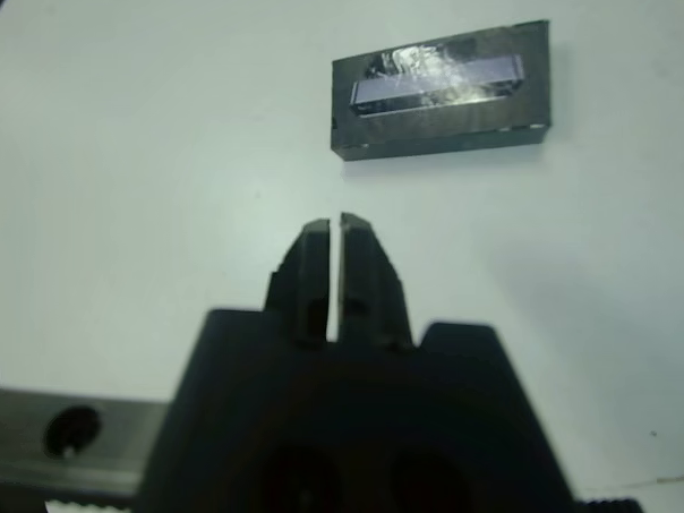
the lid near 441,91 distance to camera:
18.7 centimetres.
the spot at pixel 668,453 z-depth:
17.4 centimetres.
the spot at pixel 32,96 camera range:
35.7 centimetres.
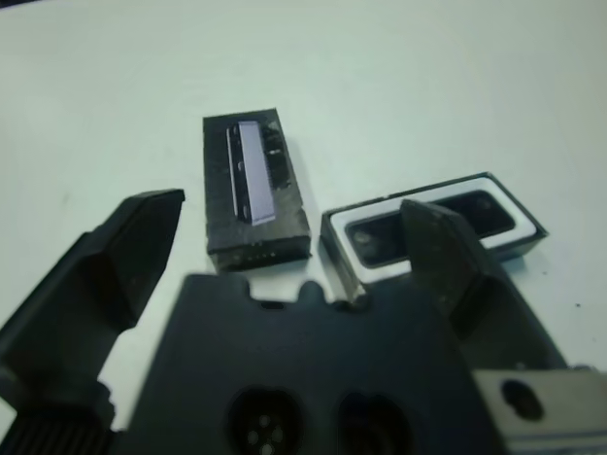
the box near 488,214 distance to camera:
17.4 centimetres.
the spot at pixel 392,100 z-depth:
26.7 centimetres.
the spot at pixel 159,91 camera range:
27.6 centimetres.
